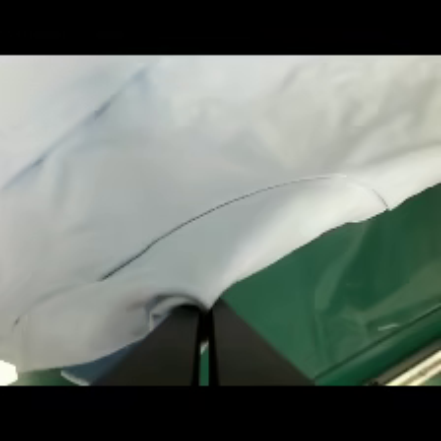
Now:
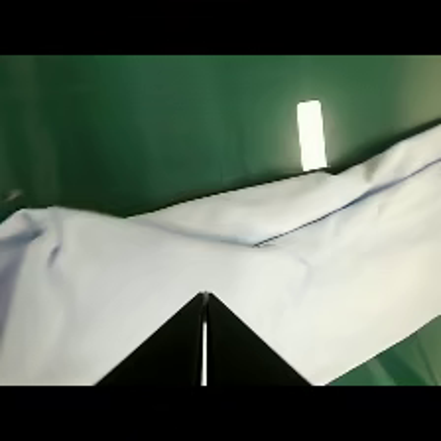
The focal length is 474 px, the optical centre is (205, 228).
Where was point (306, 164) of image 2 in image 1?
out of view
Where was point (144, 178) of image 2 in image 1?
out of view
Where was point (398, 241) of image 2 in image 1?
out of view
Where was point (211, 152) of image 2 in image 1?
out of view
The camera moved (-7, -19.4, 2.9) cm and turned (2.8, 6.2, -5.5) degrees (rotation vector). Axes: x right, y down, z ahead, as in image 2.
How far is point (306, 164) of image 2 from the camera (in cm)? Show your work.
Match in image 1: out of view, so can't triangulate
Depth ≈ 32.7 cm
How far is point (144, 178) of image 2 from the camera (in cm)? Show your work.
Match in image 1: out of view, so can't triangulate
Depth ≈ 28.2 cm
